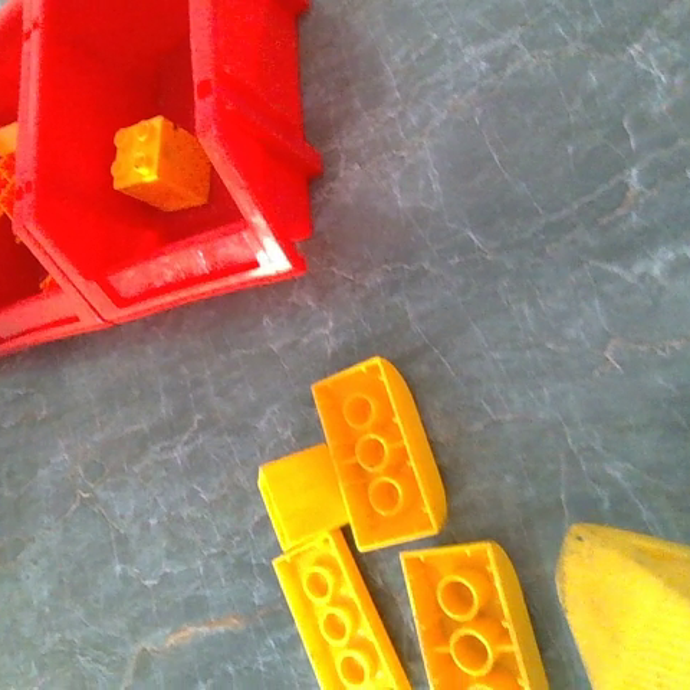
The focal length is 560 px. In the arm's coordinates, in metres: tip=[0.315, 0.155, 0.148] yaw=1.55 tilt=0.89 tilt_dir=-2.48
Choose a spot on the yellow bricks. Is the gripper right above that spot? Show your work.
Yellow bricks: pixel (384, 453)
Spot straight below the gripper: (508, 498)
Offset right in the image ≈ -0.038 m
Offset up in the image ≈ 0.015 m
Image right, in the arm's axes = (cos(yaw), sin(yaw)) = (cos(1.55), sin(1.55)) = (0.021, 1.000)
Image up, in the arm's axes = (-sin(yaw), cos(yaw)) = (-1.000, 0.021)
Move = offset right · image right + offset up · image up = -0.038 · (0.021, 1.000) + 0.015 · (-1.000, 0.021) = (-0.016, -0.038) m
Target = tip + move = (0.315, 0.155) + (-0.016, -0.038) = (0.299, 0.117) m
Distance to move = √((-0.016)² + (-0.038)²) = 0.041 m
Lined up (within 0.02 m)? 0.041 ≥ 0.02, so no
